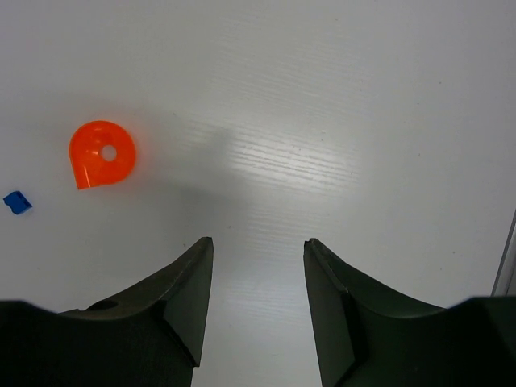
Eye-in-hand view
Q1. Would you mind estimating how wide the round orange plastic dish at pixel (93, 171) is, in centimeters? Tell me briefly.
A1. Approximately 4.6 cm.

